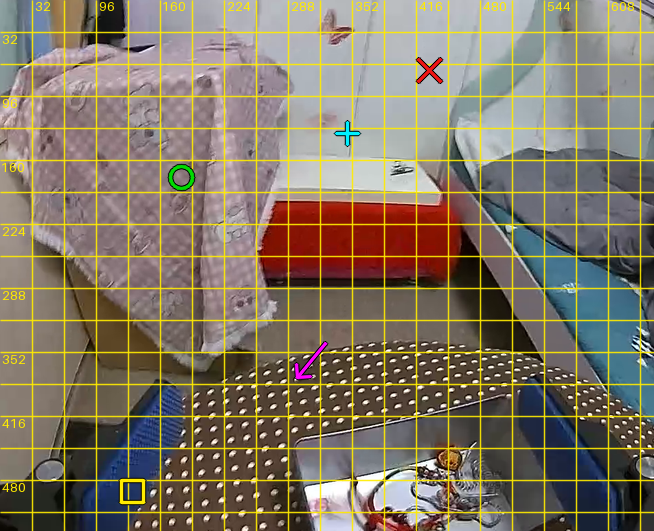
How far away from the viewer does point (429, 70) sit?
1.43 m.
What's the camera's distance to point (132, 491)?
0.08 m.
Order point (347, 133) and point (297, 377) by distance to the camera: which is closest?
Point (297, 377).
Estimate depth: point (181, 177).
0.81 m.
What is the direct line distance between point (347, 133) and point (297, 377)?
1.35 m.
